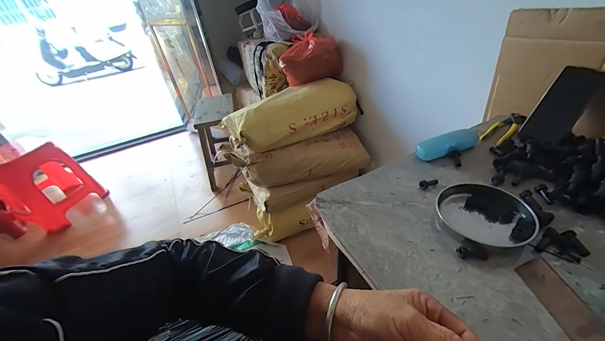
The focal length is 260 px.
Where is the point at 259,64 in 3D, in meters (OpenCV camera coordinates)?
(-0.255, -0.627, 1.533)

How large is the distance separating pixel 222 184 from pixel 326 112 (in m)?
1.163

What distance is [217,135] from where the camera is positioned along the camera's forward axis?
251.6cm

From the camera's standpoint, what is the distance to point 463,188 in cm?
49.5

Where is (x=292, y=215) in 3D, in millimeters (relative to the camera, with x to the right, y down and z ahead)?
(-53, 235, 1362)

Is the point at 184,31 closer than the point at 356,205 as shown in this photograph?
No

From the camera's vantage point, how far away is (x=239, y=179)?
78.87 inches

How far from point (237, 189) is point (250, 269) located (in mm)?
1684

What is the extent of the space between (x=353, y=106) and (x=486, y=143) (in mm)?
765

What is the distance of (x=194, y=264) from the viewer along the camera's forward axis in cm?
29.2

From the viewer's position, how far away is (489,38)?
1.311 meters

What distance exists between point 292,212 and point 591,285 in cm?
109.7

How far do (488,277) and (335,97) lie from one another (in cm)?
99.7

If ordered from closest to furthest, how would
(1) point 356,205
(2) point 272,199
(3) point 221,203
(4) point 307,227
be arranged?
(1) point 356,205 → (2) point 272,199 → (4) point 307,227 → (3) point 221,203

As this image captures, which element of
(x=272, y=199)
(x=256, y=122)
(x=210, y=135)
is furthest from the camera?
(x=210, y=135)

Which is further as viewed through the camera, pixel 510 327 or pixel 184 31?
pixel 184 31

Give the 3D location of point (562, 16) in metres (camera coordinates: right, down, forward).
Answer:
(0.568, -0.335, 0.566)

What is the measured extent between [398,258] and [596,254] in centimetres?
28.9

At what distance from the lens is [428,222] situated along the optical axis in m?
0.465

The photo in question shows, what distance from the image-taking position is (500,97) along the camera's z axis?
2.392ft

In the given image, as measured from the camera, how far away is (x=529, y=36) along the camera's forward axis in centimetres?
62.5

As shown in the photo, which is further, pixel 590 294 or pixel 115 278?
pixel 590 294

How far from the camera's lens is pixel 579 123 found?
58.1 centimetres
